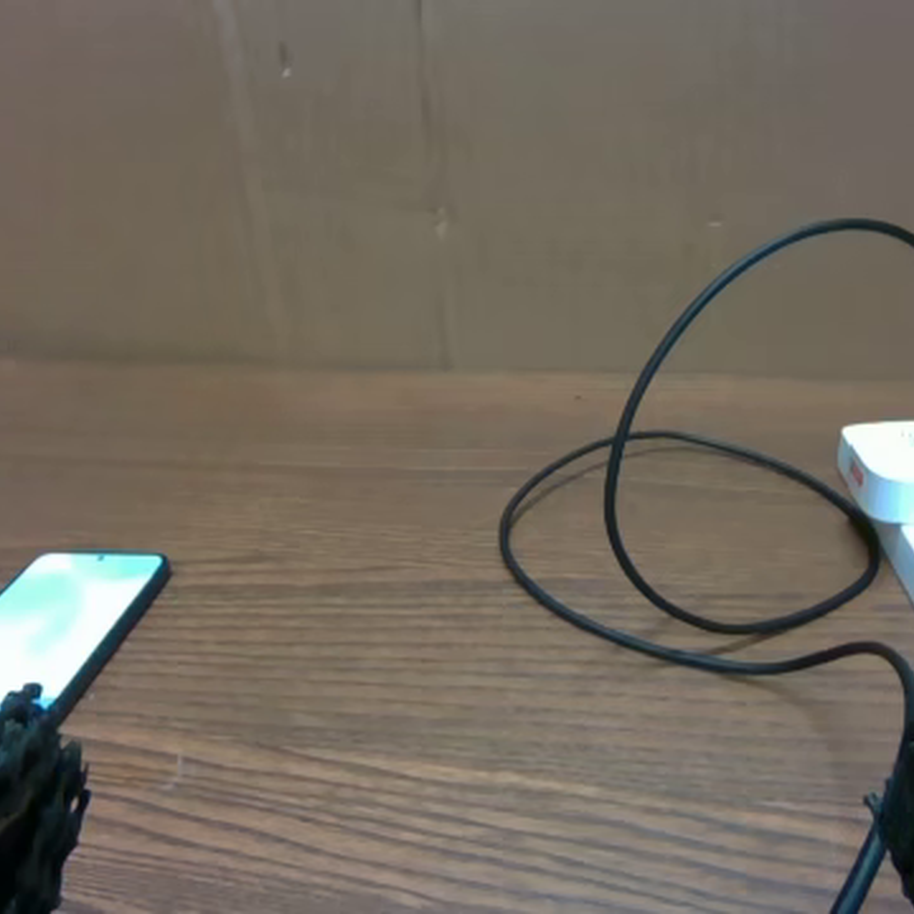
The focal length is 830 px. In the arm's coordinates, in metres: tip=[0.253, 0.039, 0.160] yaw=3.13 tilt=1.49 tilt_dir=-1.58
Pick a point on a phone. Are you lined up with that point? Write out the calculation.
Phone: pixel (41, 638)
Where the gripper would land if lowered straight down: below the picture
Offset right in the picture: about -0.215 m
Offset up in the picture: about 0.217 m
Picture right, in the arm's axes = (cos(yaw), sin(yaw)) = (cos(3.13), sin(3.13)) = (-1.000, 0.012)
Picture up, in the arm's axes = (-sin(yaw), cos(yaw)) = (-0.012, -1.000)
Move = offset right * picture right + offset up * picture up = -0.215 * (-1.000, 0.012) + 0.217 * (-0.012, -1.000) = (0.212, -0.220) m
New position = tip + move = (0.253, 0.039) + (0.212, -0.220) = (0.465, -0.181) m
Length of the move = sqrt(0.212^2 + (-0.220)^2) = 0.306 m
Lined up (within 0.02 m)? 0.306 >= 0.02, so no
